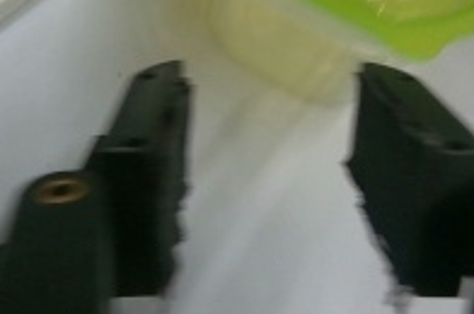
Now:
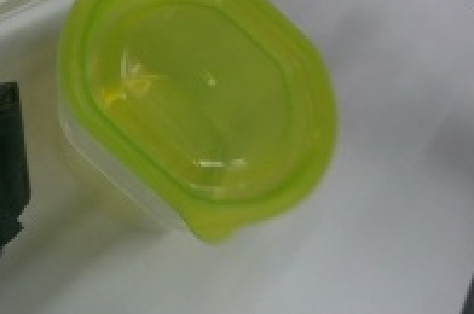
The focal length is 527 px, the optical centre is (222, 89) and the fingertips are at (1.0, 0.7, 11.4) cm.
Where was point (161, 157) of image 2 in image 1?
out of view
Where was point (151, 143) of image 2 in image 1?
out of view
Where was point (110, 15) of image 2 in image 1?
out of view
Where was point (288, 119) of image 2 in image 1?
out of view
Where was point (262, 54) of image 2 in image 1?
out of view
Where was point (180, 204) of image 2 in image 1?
[378, 27]
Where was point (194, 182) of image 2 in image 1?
[381, 9]
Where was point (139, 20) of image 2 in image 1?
out of view
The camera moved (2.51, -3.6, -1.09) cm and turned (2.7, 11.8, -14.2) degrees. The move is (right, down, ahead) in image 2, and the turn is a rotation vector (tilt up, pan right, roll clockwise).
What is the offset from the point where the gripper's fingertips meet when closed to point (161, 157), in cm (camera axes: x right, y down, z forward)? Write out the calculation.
Match in image 1: out of view, so can't triangulate
Depth ≈ 16.0 cm
Right of the camera = (x - centre x) * depth / focal length = (161 - 222) * 16.0 / 527 = -1.9 cm
Down from the camera = (y - centre y) * depth / focal length = (157 - 89) * 16.0 / 527 = 2.1 cm
Offset = (right, down, depth) - fingertips = (-1.9, 2.1, 16.0) - (1.0, 0.7, 11.4) = (-2.9, 1.4, 4.6) cm
Between the fingers? no
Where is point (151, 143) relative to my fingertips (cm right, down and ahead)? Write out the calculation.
Match in image 1: out of view, so can't triangulate
Depth ≈ 16.1 cm
Right of the camera = (x - centre x) * depth / focal length = (151 - 222) * 16.1 / 527 = -2.2 cm
Down from the camera = (y - centre y) * depth / focal length = (143 - 89) * 16.1 / 527 = 1.6 cm
Offset = (right, down, depth) - fingertips = (-2.2, 1.6, 16.1) - (1.0, 0.7, 11.4) = (-3.2, 0.9, 4.7) cm
Between the fingers? no
